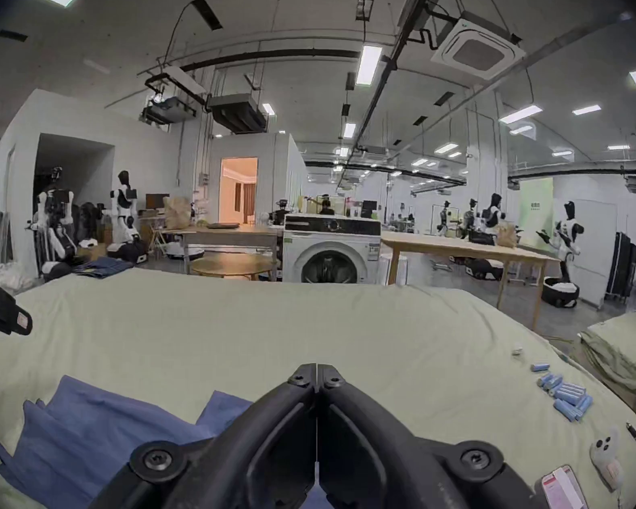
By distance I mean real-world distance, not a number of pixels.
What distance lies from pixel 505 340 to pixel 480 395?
0.947ft

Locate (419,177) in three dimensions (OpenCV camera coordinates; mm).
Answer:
(3467, -2676, 7155)

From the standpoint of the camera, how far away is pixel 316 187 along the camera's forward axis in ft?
25.871

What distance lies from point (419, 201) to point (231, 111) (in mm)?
6387

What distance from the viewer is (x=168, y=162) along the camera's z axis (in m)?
4.991

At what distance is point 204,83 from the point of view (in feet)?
14.670

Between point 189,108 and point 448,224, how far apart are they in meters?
7.579

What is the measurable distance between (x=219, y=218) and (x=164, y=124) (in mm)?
3295

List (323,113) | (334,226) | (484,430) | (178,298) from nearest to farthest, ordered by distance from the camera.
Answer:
(484,430)
(178,298)
(334,226)
(323,113)

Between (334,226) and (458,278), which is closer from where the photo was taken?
(334,226)

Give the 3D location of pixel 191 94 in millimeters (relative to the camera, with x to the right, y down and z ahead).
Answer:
(-2870, -3708, 3921)

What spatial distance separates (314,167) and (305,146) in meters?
0.938

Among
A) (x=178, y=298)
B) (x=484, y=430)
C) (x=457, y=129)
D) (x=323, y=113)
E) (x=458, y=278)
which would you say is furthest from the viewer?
(x=323, y=113)

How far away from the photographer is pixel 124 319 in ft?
1.550

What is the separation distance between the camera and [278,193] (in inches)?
242.52

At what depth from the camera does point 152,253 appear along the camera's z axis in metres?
3.768

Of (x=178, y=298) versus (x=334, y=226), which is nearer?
(x=178, y=298)

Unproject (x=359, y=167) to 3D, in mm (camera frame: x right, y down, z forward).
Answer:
(1433, -3004, 7474)

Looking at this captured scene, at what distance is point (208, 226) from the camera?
1.598 m

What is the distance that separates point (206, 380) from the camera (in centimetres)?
33.2

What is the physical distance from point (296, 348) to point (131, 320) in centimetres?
46.9

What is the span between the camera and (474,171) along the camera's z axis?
5256 mm

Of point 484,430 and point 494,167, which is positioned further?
point 494,167
